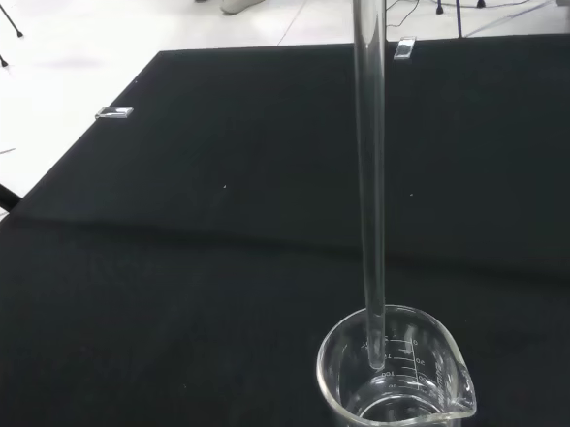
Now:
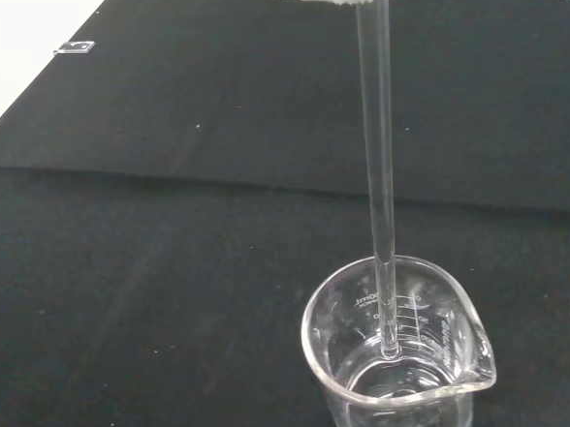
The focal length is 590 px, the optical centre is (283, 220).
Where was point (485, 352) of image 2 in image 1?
[468, 389]
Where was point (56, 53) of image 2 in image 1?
[98, 117]
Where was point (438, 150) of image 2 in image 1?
[437, 216]
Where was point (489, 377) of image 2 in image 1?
[471, 407]
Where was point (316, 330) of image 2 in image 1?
[329, 367]
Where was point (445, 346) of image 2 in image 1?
[439, 385]
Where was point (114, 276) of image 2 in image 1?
[149, 319]
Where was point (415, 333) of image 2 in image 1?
[413, 374]
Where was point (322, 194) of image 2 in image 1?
[334, 251]
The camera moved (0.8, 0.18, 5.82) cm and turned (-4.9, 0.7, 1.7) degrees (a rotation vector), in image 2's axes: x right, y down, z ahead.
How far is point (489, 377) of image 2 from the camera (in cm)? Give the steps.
Same point in image 1: (471, 407)
Lens distortion: small
Corrected for the turn = (471, 407) rotated by (4.9, -0.7, -1.7) degrees = (464, 347)
Parallax in y = 347 - 377 = -30 px
Pixels from centre = 347 - 220 = 127 px
Depth = (focal length * move down - pixels from centre * move ahead) / parallax = (590 * 0.18 - 127 * 5.82) / (-30) = (106.2 - 739.14) / (-30) = -632.94 / (-30) = 21.1 cm
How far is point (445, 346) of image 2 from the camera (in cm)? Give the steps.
Same point in image 1: (439, 385)
Lens distortion: small
Corrected for the turn = (439, 385) rotated by (4.9, -0.7, -1.7) degrees = (432, 327)
Parallax in y = 327 - 346 = -19 px
Pixels from centre = 327 - 220 = 107 px
Depth = (focal length * move down - pixels from centre * move ahead) / parallax = (590 * 0.18 - 107 * 5.82) / (-19) = (106.2 - 622.74) / (-19) = -516.54 / (-19) = 27.2 cm
